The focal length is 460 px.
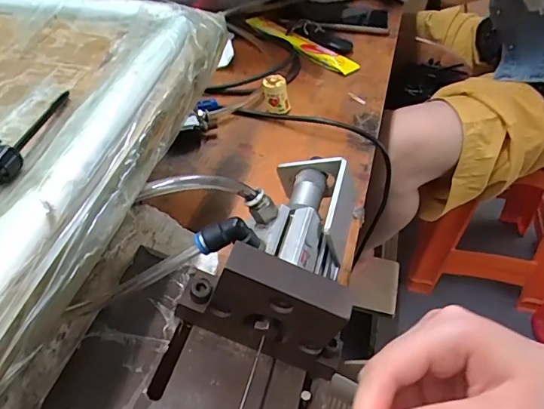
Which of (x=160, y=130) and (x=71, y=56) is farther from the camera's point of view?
(x=71, y=56)

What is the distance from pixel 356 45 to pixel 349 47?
19 mm

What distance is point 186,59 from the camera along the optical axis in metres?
0.323

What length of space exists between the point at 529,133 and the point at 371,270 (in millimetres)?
444

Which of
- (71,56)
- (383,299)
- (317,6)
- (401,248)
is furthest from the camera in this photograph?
(401,248)

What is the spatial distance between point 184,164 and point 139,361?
0.785 feet

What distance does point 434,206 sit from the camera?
874mm

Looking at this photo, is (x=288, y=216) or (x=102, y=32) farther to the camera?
(x=102, y=32)

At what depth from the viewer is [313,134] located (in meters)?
0.510

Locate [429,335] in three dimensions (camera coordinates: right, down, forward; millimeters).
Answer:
(72, 60, 211)

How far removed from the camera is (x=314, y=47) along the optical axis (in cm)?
64.8

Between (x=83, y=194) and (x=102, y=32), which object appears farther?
(x=102, y=32)

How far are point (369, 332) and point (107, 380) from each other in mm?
856

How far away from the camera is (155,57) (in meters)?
0.306

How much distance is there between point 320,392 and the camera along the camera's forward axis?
28.3cm

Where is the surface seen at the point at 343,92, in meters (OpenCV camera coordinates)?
(0.089, -0.139, 0.574)

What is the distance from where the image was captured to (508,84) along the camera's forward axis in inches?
30.69

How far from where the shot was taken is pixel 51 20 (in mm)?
364

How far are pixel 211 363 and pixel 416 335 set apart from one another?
0.124 m

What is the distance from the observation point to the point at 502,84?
30.75 inches

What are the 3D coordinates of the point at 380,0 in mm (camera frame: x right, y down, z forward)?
(183, -342, 775)

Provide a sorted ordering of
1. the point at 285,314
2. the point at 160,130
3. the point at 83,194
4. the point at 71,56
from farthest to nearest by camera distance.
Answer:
the point at 71,56 > the point at 160,130 > the point at 285,314 > the point at 83,194

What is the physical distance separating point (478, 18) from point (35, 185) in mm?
1078
